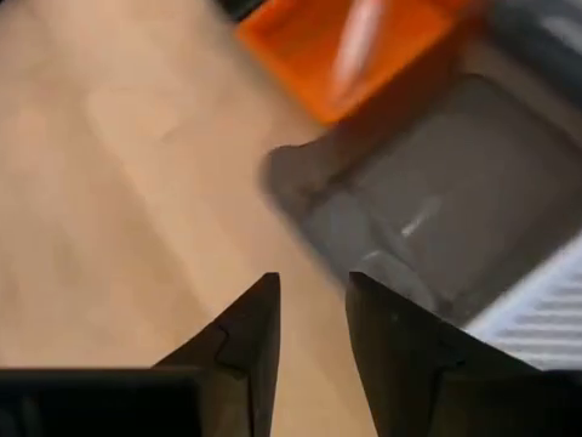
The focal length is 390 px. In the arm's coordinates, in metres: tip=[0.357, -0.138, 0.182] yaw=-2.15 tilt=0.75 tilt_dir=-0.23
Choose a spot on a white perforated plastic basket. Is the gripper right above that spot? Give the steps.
White perforated plastic basket: pixel (560, 321)
Spot straight below the gripper: (366, 328)
Gap right in the image ≈ 0.095 m
Gap up in the image ≈ -0.002 m
Image right, in the arm's axes = (cos(yaw), sin(yaw)) = (cos(-2.15), sin(-2.15)) = (-0.547, -0.837)
Image up, in the arm's axes = (-sin(yaw), cos(yaw)) = (0.837, -0.547)
Move = gap right · image right + gap up · image up = 0.095 · (-0.547, -0.837) + (-0.002) · (0.837, -0.547) = (-0.054, -0.078) m
New position = tip + move = (0.357, -0.138) + (-0.054, -0.078) = (0.303, -0.216) m
Distance to move = √((-0.054)² + (-0.078)²) = 0.095 m
Lined up (within 0.02 m)? 0.095 ≥ 0.02, so no
